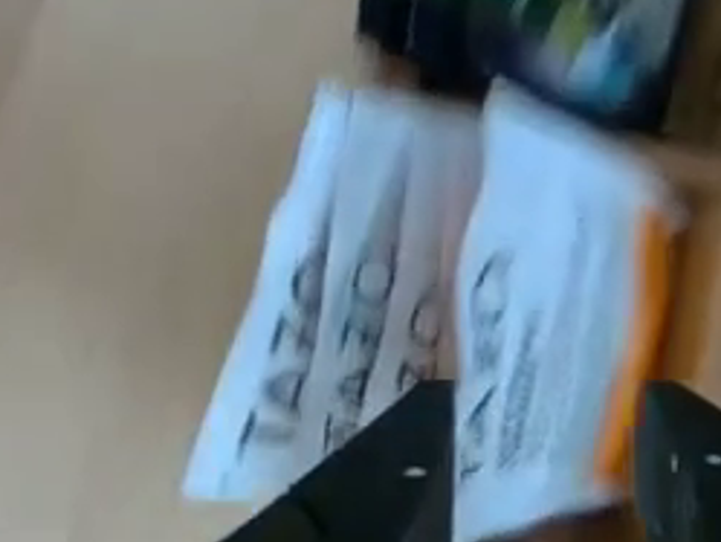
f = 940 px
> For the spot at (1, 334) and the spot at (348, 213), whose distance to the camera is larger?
the spot at (1, 334)
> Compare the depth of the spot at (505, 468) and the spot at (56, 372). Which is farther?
the spot at (56, 372)
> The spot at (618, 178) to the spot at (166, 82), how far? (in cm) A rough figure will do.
around 10 cm
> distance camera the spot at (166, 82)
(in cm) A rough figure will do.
around 21 cm
